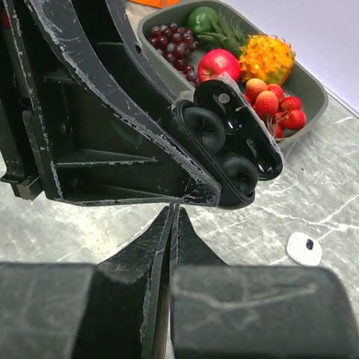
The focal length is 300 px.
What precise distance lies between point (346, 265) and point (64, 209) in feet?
1.457

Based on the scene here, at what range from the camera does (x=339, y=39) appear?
623 mm

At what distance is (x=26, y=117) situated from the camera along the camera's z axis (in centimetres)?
12.4

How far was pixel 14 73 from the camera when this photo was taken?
12.0 cm

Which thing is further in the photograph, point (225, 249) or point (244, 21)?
point (244, 21)

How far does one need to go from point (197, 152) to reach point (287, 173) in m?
0.432

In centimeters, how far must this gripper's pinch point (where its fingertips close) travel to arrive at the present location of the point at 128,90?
7.0

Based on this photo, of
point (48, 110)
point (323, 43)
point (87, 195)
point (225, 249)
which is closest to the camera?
point (48, 110)

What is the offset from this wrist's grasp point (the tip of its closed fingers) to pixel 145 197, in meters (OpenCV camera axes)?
(-0.015, -0.008, 0.003)

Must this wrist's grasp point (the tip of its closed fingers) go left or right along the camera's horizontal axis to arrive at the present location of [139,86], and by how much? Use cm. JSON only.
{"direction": "left", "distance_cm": 1.8}

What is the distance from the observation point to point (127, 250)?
0.298 feet

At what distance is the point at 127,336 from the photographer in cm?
5.4

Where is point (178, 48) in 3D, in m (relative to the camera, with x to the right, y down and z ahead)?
(-0.002, -0.238, 0.531)

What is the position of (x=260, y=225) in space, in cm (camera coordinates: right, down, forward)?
(12.9, 7.3, 46.5)

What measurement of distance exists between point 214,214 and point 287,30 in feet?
1.694

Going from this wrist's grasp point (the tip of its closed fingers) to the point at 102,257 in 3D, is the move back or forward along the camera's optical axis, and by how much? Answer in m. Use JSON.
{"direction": "forward", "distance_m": 0.235}

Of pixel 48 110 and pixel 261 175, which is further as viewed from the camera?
pixel 261 175

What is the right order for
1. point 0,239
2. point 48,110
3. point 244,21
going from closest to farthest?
point 48,110, point 0,239, point 244,21

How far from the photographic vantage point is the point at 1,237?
366 millimetres

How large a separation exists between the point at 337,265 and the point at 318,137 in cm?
26.3

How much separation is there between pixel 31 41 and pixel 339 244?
52.2 centimetres

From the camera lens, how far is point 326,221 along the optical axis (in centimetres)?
50.1

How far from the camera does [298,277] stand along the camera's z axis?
0.108 ft

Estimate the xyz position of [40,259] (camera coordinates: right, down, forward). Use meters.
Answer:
(-0.172, 0.099, 0.365)

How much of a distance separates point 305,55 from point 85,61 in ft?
2.365

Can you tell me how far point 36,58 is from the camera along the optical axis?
0.361 feet
